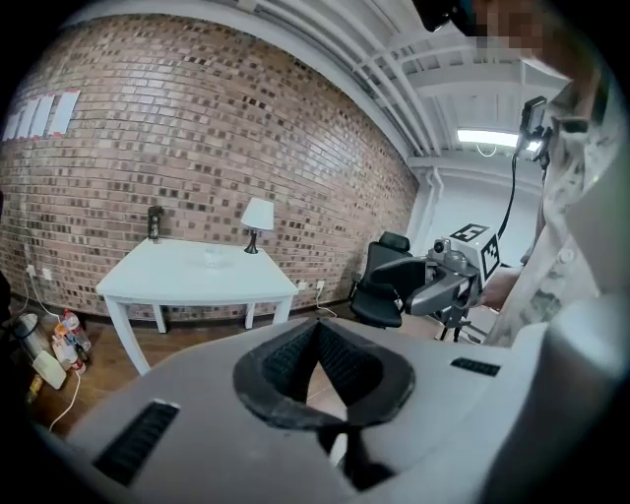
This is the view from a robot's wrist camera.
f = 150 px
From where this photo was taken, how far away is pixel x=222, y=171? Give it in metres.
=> 0.815
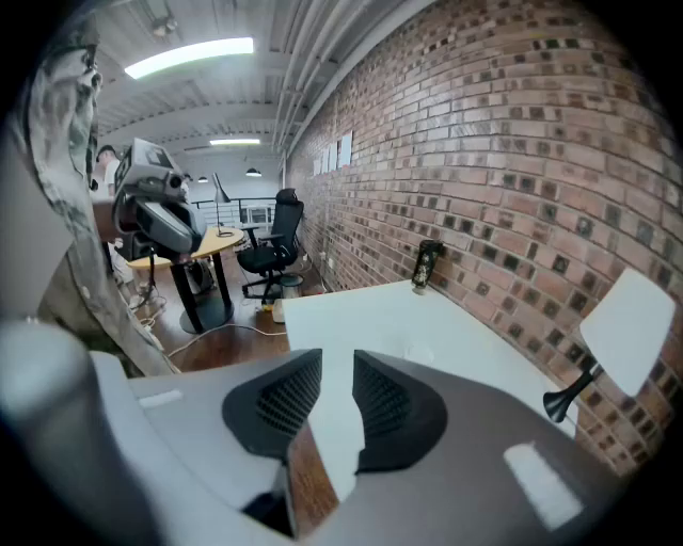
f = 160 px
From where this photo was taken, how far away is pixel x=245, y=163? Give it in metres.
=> 3.884
